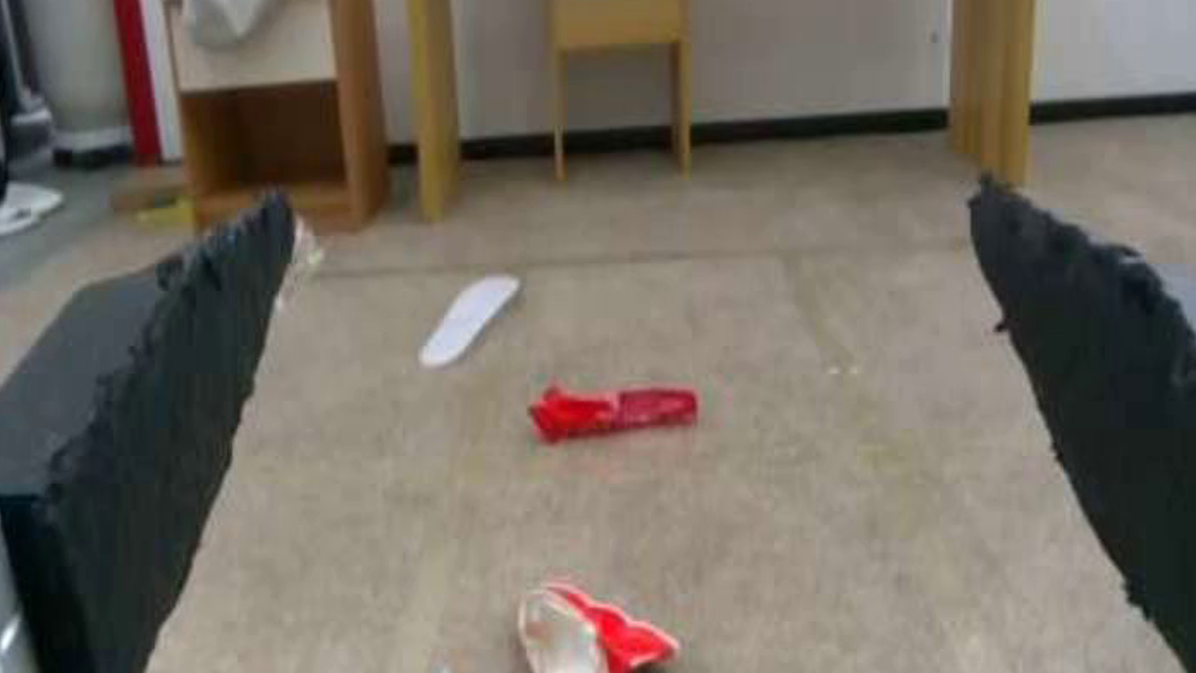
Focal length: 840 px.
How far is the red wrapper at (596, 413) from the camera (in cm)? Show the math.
Actual size ≈ 22.9 cm
Opposite edges: (530, 413), (697, 413)
Size in the image = 697 - 530 = 167 px
Distance = focal length * actual size / size in the image = 840 * 22.9 / 167 = 115.2 cm
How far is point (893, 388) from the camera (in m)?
1.184
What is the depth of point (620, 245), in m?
1.750
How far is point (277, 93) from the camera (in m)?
2.162
